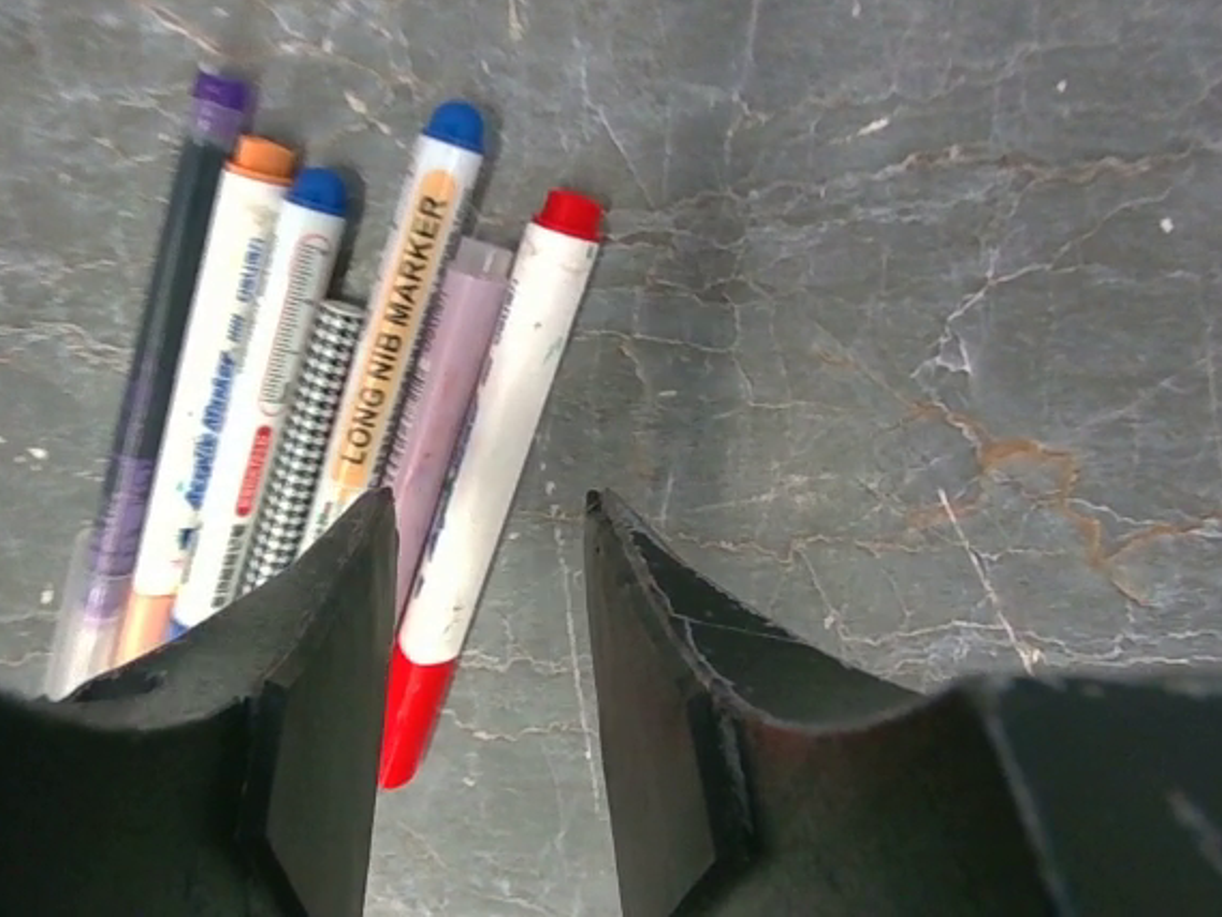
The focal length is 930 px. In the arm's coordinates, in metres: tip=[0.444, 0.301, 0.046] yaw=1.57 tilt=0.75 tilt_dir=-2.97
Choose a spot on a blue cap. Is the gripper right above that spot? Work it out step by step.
Blue cap: at (456, 123)
Spot straight below the gripper: (512, 474)
Error right in the image ~ -0.010 m
Error up in the image ~ 0.063 m
Image right, in the arm's axes = (cos(yaw), sin(yaw)) = (cos(1.57), sin(1.57)) = (0.001, 1.000)
Image up, in the arm's axes = (-sin(yaw), cos(yaw)) = (-1.000, 0.001)
Move = error right * image right + error up * image up = -0.010 * (0.001, 1.000) + 0.063 * (-1.000, 0.001) = (-0.063, -0.010) m
Goal = tip + move = (0.444, 0.301) + (-0.063, -0.010) = (0.381, 0.291) m
Length of the move = sqrt((-0.063)**2 + (-0.010)**2) = 0.064 m
Lined up (within 0.02 m)? 0.064 >= 0.02, so no
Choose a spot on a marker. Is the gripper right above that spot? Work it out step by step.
Marker: at (559, 250)
Spot straight below the gripper: (512, 474)
Error right in the image ~ 0.008 m
Error up in the image ~ 0.041 m
Image right, in the arm's axes = (cos(yaw), sin(yaw)) = (cos(1.57), sin(1.57)) = (0.001, 1.000)
Image up, in the arm's axes = (-sin(yaw), cos(yaw)) = (-1.000, 0.001)
Move = error right * image right + error up * image up = 0.008 * (0.001, 1.000) + 0.041 * (-1.000, 0.001) = (-0.041, 0.008) m
Goal = tip + move = (0.444, 0.301) + (-0.041, 0.008) = (0.403, 0.309) m
Length of the move = sqrt((-0.041)**2 + 0.008**2) = 0.042 m
Lined up (within 0.02 m)? 0.042 >= 0.02, so no
